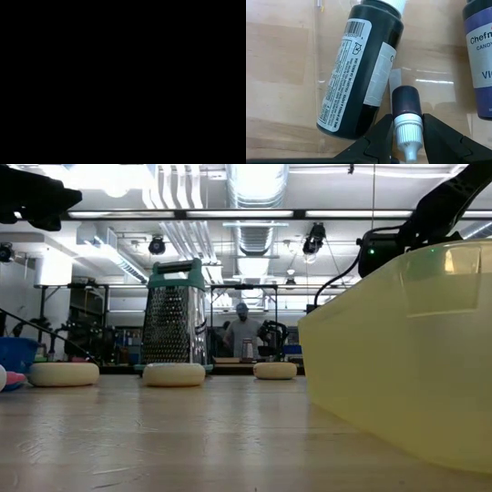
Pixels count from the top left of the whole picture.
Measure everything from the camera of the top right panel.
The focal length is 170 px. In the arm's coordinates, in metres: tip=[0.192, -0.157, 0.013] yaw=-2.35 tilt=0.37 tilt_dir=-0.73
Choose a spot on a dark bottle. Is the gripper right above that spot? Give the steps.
Dark bottle: pixel (361, 69)
Spot straight below the gripper: (411, 123)
Gap right in the image ≈ -0.027 m
Gap up in the image ≈ 0.031 m
Image right, in the arm's axes = (cos(yaw), sin(yaw)) = (cos(-2.35), sin(-2.35)) = (-0.703, -0.711)
Image up, in the arm's axes = (-sin(yaw), cos(yaw)) = (0.711, -0.703)
Move = gap right × image right + gap up × image up = -0.027 × (-0.703, -0.711) + 0.031 × (0.711, -0.703) = (0.041, -0.003) m
Target = tip + move = (0.192, -0.157) + (0.041, -0.003) = (0.233, -0.160) m
Distance to move = √(0.041² + (-0.003)²) = 0.041 m
Lined up (within 0.02 m)? 0.041 ≥ 0.02, so no
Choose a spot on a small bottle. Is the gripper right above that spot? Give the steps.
Small bottle: pixel (406, 119)
Spot straight below the gripper: (411, 123)
Gap right in the image ≈ -0.003 m
Gap up in the image ≈ 0.004 m
Image right, in the arm's axes = (cos(yaw), sin(yaw)) = (cos(-2.35), sin(-2.35)) = (-0.703, -0.711)
Image up, in the arm's axes = (-sin(yaw), cos(yaw)) = (0.711, -0.703)
Move = gap right × image right + gap up × image up = -0.003 × (-0.703, -0.711) + 0.004 × (0.711, -0.703) = (0.005, -0.001) m
Target = tip + move = (0.192, -0.157) + (0.005, -0.001) = (0.197, -0.158) m
Distance to move = √(0.005² + (-0.001)²) = 0.005 m
Lined up (within 0.02 m)? 0.005 < 0.02, so yes
